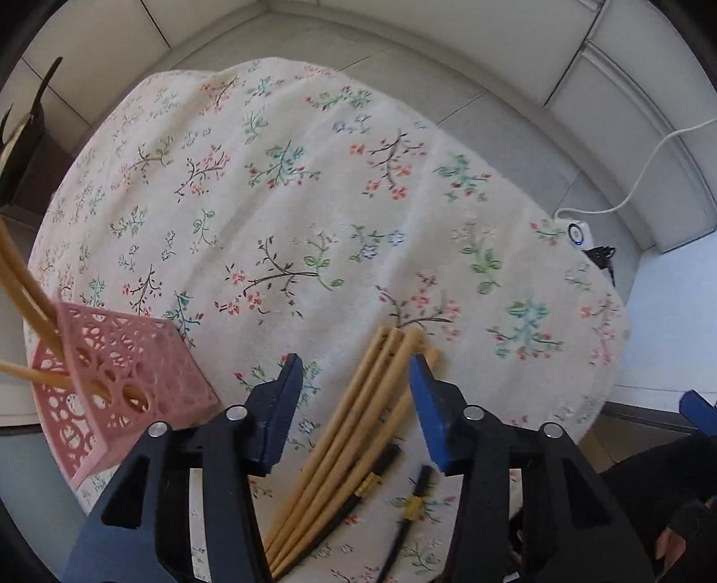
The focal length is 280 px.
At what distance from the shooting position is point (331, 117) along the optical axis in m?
0.18

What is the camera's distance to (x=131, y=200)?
18.4cm

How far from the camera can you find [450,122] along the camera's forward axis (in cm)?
48.5

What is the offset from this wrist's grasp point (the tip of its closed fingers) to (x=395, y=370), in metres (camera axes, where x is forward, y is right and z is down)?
(0.019, 0.021, 0.008)

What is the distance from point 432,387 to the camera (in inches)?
3.70

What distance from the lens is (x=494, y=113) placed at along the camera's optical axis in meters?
0.49

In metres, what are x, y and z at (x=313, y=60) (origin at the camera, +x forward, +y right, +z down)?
(0.543, -0.125, -0.629)

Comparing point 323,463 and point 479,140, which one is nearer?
point 323,463

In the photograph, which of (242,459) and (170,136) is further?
(170,136)

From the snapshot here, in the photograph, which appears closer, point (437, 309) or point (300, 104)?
point (437, 309)

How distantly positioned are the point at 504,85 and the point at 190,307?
2.352 ft

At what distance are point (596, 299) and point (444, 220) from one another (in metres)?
0.14

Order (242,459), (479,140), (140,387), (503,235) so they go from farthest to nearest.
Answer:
(479,140), (503,235), (140,387), (242,459)

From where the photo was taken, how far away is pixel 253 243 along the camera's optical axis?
17.0cm

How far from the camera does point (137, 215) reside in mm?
181

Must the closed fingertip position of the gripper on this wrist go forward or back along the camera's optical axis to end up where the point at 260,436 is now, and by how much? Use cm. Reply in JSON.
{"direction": "back", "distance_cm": 5.9}

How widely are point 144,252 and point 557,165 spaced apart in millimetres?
738

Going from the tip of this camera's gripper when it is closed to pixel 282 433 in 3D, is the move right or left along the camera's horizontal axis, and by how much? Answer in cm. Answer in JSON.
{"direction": "left", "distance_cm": 2.6}

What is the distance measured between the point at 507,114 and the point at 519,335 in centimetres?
61.7

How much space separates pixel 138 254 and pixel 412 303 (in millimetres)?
220

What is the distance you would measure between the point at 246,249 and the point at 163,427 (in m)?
0.13

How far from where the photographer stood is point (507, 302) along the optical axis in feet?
0.51

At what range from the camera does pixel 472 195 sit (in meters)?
0.17

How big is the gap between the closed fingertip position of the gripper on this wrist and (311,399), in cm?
4.4

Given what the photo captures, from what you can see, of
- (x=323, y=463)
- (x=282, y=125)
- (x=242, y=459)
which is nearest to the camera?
(x=242, y=459)

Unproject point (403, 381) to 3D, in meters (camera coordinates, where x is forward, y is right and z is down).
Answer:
(0.150, 0.025, 0.050)

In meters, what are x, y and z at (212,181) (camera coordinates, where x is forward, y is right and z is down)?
(0.180, -0.114, -0.086)
